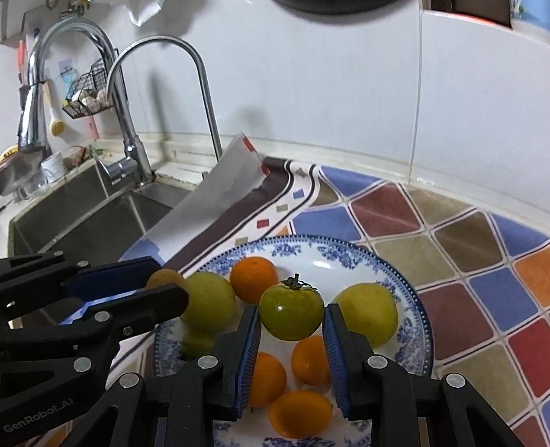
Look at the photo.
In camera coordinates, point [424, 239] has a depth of 10.5 inches.
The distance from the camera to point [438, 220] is 10.3 inches.
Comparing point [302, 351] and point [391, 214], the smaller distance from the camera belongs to point [302, 351].
